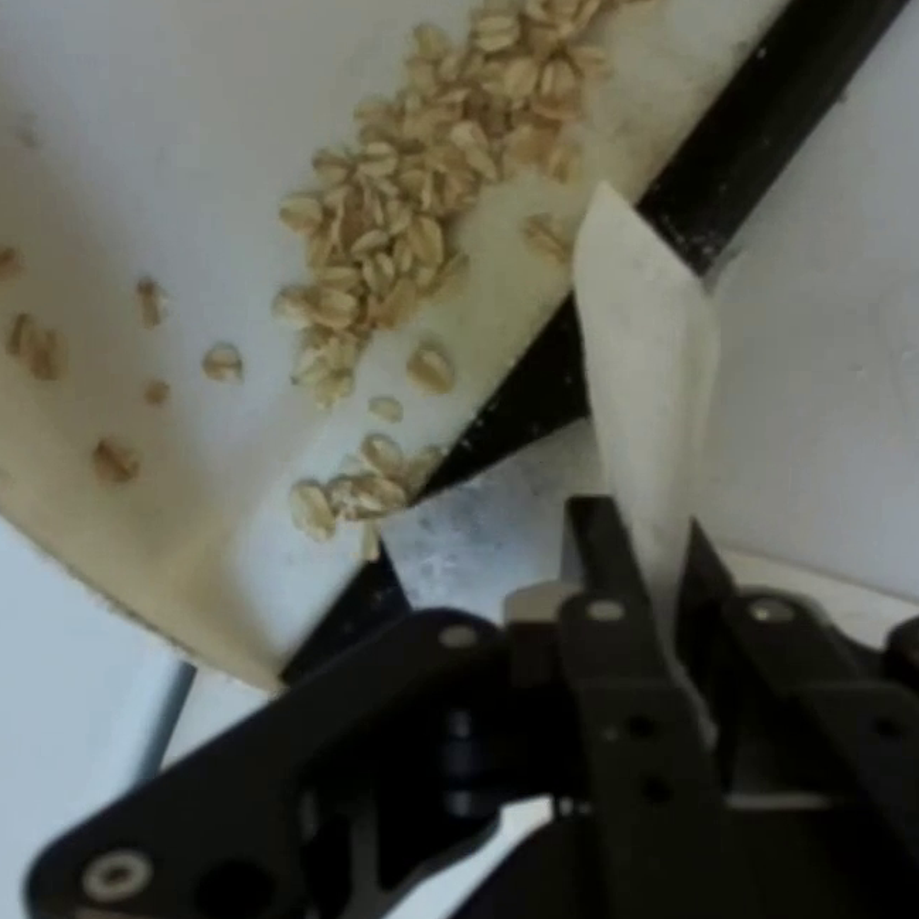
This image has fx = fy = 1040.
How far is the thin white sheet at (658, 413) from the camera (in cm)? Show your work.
Actual size ≈ 1.7 cm
Edge pixels: (593, 421), (708, 407)
Size in pixels = sqrt((708 - 593)^2 + (421 - 407)^2) = 116 px
Depth = focal length * actual size / size in pixels = 1040 * 1.7 / 116 = 15.2 cm
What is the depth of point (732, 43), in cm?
18.6
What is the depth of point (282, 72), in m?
0.20
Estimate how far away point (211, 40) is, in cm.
19.6
